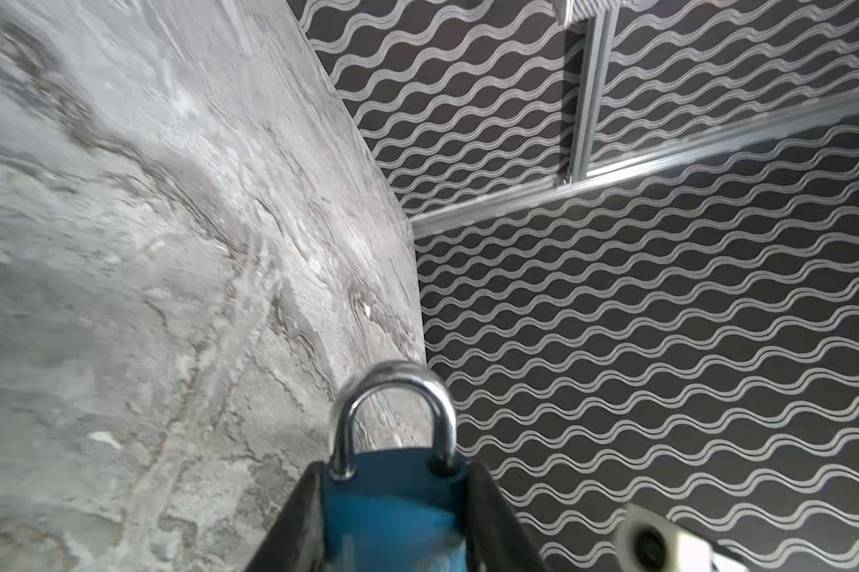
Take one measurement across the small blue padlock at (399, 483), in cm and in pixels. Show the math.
Real span ≈ 3.5 cm
Edges: (321, 483), (465, 483)
Span in the image = 465 - 321 = 144 px
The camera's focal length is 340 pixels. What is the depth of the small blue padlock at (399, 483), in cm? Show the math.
Depth = focal length · real span / span in the image = 340 · 3.5 / 144 = 8.3 cm
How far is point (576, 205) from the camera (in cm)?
78.7
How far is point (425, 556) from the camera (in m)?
0.084
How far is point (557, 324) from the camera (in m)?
0.705
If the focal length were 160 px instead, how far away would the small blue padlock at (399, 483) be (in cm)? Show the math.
Depth = focal length · real span / span in the image = 160 · 3.5 / 144 = 3.9 cm
